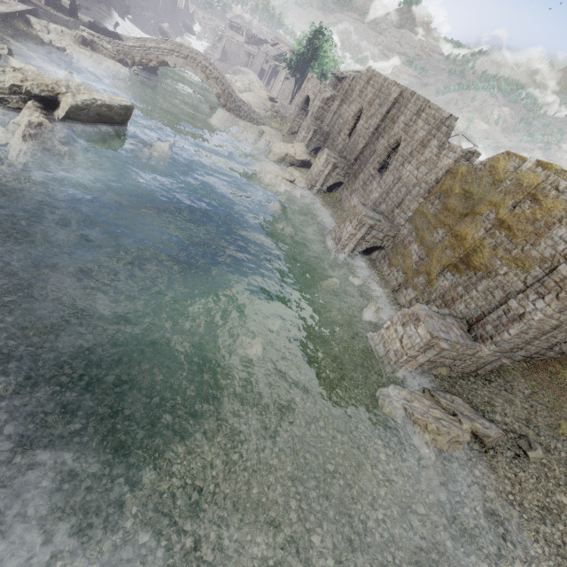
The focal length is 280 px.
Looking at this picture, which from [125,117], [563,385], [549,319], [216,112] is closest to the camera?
[549,319]

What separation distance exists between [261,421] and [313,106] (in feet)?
124

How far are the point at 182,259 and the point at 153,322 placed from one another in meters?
4.66

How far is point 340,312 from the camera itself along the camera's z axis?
15.9 metres

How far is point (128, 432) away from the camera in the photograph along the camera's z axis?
25.4 ft

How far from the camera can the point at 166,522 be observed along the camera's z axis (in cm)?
672

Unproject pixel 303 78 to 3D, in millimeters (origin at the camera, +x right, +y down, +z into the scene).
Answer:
(3738, -38455, 53156)

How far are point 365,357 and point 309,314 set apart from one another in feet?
11.3

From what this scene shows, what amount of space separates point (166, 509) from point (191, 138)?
2880 centimetres

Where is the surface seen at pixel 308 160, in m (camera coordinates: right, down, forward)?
(2.64, -12.84, 29.67)

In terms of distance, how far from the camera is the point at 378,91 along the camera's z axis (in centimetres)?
2553

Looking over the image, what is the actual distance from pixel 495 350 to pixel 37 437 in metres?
16.7

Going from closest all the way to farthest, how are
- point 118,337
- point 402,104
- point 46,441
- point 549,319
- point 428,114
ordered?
1. point 46,441
2. point 118,337
3. point 549,319
4. point 428,114
5. point 402,104

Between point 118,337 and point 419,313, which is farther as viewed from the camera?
point 419,313

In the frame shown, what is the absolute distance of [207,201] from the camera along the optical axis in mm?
19938

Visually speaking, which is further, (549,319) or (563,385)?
(563,385)

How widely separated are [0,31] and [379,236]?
99.1 ft

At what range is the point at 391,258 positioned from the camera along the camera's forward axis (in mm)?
19562

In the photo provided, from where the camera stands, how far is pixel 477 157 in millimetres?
16594

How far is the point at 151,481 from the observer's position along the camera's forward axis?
7.16 metres

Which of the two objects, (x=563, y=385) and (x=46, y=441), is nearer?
(x=46, y=441)

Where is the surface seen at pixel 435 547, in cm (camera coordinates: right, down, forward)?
(459, 799, 856)

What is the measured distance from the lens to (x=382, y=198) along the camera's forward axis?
21.9 meters
